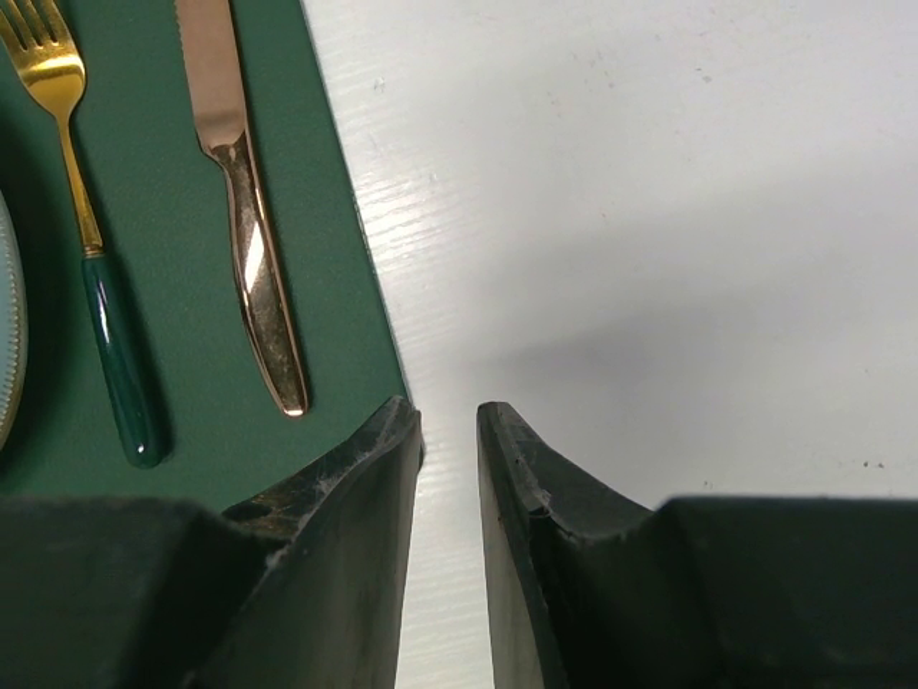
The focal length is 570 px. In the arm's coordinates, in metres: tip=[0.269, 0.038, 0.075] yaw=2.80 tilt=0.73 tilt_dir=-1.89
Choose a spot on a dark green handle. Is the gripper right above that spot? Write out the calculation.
Dark green handle: pixel (132, 398)
Where the gripper would land: (451, 365)
Error right in the image ≈ -0.119 m
Error up in the image ≈ -0.012 m
Image right, in the arm's axes = (cos(yaw), sin(yaw)) = (cos(2.80), sin(2.80)) = (-0.942, 0.335)
Image up, in the arm's axes = (-sin(yaw), cos(yaw)) = (-0.335, -0.942)
Move = error right × image right + error up × image up = -0.119 × (-0.942, 0.335) + (-0.012) × (-0.335, -0.942) = (0.116, -0.029) m
Goal = tip + move = (0.269, 0.038) + (0.116, -0.029) = (0.385, 0.009) m
Distance to move = √(0.116² + (-0.029)²) = 0.120 m
Lined up (within 0.02 m)? 0.120 ≥ 0.02, so no
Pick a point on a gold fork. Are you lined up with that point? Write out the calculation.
Gold fork: pixel (39, 43)
Where the gripper would land: (451, 365)
Error right in the image ≈ -0.145 m
Error up in the image ≈ 0.113 m
Image right, in the arm's axes = (cos(yaw), sin(yaw)) = (cos(2.80), sin(2.80)) = (-0.942, 0.335)
Image up, in the arm's axes = (-sin(yaw), cos(yaw)) = (-0.335, -0.942)
Move = error right × image right + error up × image up = -0.145 × (-0.942, 0.335) + 0.113 × (-0.335, -0.942) = (0.099, -0.155) m
Goal = tip + move = (0.269, 0.038) + (0.099, -0.155) = (0.368, -0.117) m
Distance to move = √(0.099² + (-0.155)²) = 0.184 m
Lined up (within 0.02 m)? 0.184 ≥ 0.02, so no
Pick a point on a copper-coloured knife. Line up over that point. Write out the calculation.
Copper-coloured knife: pixel (221, 58)
Where the gripper would land: (451, 365)
Error right in the image ≈ -0.081 m
Error up in the image ≈ 0.109 m
Image right, in the arm's axes = (cos(yaw), sin(yaw)) = (cos(2.80), sin(2.80)) = (-0.942, 0.335)
Image up, in the arm's axes = (-sin(yaw), cos(yaw)) = (-0.335, -0.942)
Move = error right × image right + error up × image up = -0.081 × (-0.942, 0.335) + 0.109 × (-0.335, -0.942) = (0.040, -0.130) m
Goal = tip + move = (0.269, 0.038) + (0.040, -0.130) = (0.309, -0.092) m
Distance to move = √(0.040² + (-0.130)²) = 0.136 m
Lined up to begin with (within 0.02 m)? 0.136 ≥ 0.02, so no
